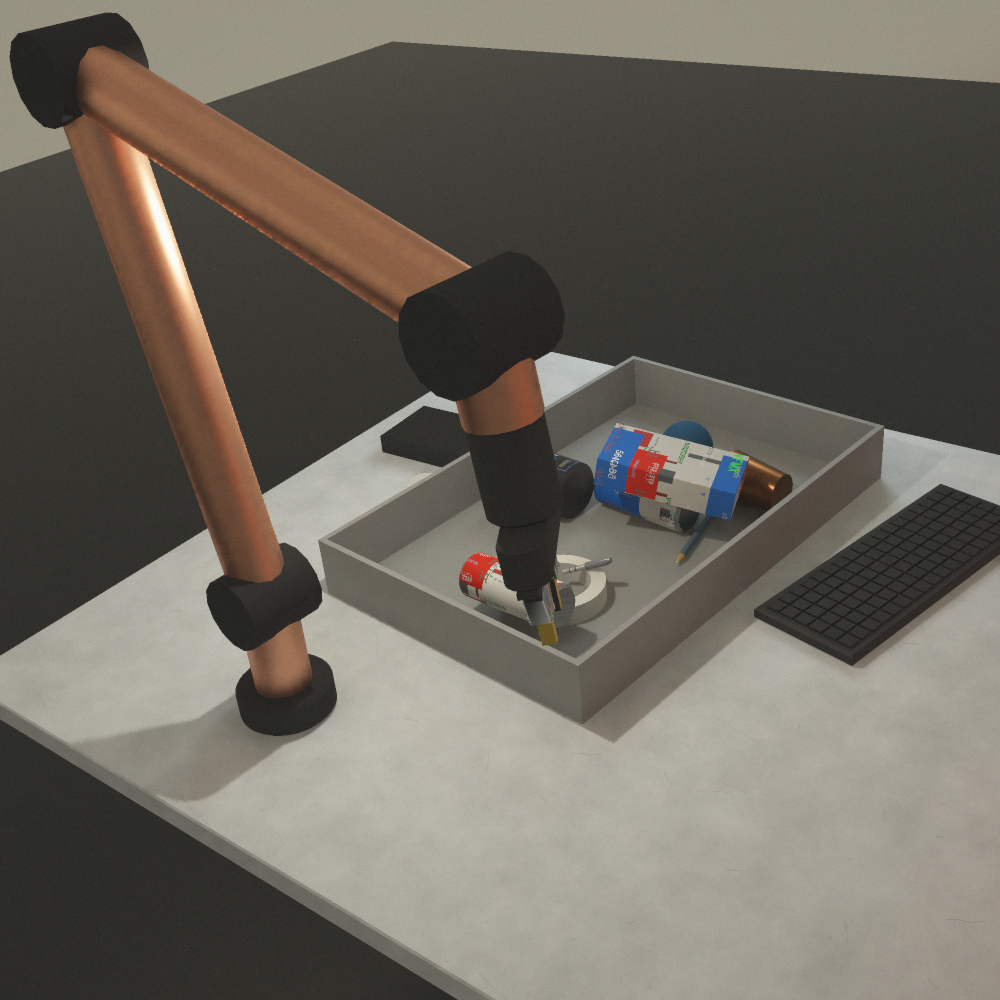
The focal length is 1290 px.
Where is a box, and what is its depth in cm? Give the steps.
Position in the image: (671, 471)
Edges: (601, 451), (740, 489)
Size in pixels = √((740 - 601)² + (489 - 451)²) = 144 px
Real size ≈ 17.0 cm
Depth = focal length · real size / size in pixels = 1290 · 17.0 / 144 = 152.3 cm
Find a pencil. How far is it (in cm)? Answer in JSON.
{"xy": [694, 538], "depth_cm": 156.1}
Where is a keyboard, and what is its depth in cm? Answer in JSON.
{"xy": [888, 575], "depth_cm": 145.2}
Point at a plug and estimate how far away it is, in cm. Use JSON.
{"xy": [589, 565], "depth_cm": 149.1}
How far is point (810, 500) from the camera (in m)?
1.538
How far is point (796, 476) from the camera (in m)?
1.683
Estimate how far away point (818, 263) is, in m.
3.950
